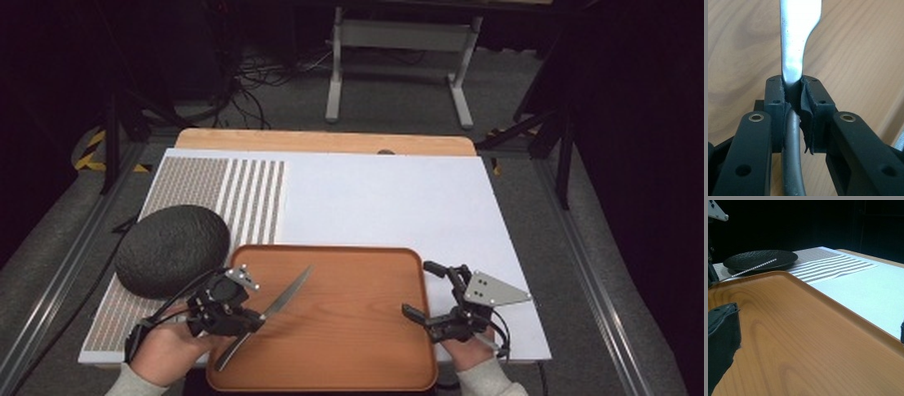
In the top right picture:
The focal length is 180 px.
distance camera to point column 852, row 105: 15.9cm
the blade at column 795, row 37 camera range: 9.1cm
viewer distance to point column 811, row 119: 8.0cm
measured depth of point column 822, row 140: 8.2cm
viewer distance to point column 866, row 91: 16.4cm
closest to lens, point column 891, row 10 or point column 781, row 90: Point column 781, row 90
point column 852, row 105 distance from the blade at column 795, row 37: 8.9cm
